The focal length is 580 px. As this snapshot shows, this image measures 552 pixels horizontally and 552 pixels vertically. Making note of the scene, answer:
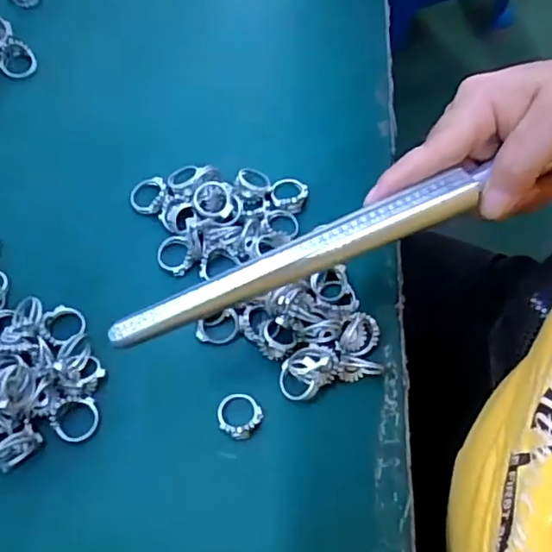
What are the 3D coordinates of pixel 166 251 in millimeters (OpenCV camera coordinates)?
(-62, -14, 334)

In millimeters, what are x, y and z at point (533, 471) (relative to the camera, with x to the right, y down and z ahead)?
(102, 78, 232)

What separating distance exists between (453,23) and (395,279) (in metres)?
1.014

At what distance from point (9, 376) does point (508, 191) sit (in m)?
0.254

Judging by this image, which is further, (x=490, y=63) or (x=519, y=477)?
(x=490, y=63)

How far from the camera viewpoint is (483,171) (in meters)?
0.293

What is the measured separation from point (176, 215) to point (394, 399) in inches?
6.13

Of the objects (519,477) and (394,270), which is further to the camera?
(394,270)

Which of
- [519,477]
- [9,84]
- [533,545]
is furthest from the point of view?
[9,84]

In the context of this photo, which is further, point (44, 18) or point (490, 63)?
point (490, 63)

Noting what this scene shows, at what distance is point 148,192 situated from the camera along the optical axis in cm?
35.0

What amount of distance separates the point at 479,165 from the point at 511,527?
0.561 ft

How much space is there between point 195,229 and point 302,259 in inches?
3.30

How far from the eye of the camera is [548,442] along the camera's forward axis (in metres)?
0.232

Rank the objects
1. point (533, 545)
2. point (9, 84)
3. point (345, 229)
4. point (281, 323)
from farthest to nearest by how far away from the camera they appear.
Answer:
point (9, 84)
point (281, 323)
point (345, 229)
point (533, 545)

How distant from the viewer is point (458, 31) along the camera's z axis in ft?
3.869

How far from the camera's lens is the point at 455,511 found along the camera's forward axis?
33.0 cm

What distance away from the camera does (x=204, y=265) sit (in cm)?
32.2

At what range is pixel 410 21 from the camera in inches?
44.23

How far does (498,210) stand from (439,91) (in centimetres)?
108.6

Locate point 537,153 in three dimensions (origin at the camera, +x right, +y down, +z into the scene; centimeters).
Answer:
(12.1, -5.7, 27.0)

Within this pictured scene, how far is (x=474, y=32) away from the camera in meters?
1.194

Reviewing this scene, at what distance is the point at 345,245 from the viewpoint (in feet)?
0.869
